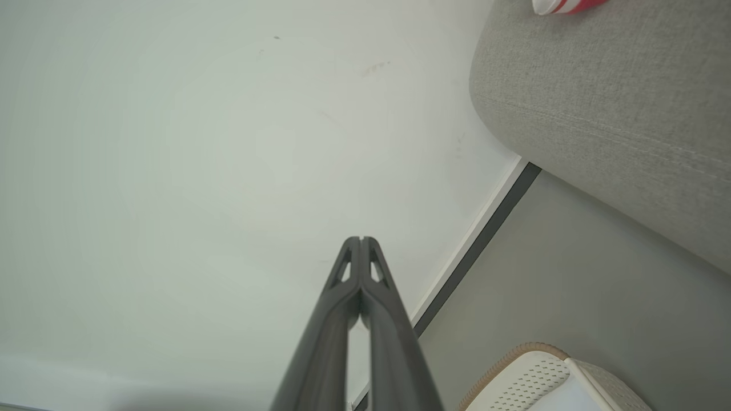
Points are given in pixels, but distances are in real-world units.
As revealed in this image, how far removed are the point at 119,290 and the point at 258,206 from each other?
1.403 ft

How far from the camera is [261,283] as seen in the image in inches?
27.17

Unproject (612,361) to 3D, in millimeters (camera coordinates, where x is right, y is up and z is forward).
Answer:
(380, -203, 401)

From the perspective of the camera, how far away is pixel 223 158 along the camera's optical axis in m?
0.531

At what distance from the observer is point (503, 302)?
0.625m

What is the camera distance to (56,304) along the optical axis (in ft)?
2.138

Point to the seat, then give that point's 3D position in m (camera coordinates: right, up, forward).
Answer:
(605, 103), at (0.166, 0.085, 0.181)

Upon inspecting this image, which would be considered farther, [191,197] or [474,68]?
[191,197]

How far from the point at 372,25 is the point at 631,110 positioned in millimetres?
416

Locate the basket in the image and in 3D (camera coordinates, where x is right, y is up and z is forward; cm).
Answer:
[525,370], at (23.5, -20.9, 39.4)

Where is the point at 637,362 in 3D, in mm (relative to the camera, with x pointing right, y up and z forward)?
(392, -193, 372)

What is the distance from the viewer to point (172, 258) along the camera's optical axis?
0.629m

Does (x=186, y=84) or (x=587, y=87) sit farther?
(x=186, y=84)

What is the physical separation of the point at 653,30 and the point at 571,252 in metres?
0.456

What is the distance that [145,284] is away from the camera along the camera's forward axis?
0.656 m

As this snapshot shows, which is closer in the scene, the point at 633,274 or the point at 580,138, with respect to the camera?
the point at 580,138

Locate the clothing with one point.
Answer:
(563, 5)

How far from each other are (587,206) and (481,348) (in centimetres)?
38.0

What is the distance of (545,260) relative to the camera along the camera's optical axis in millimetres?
557

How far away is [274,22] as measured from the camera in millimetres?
434
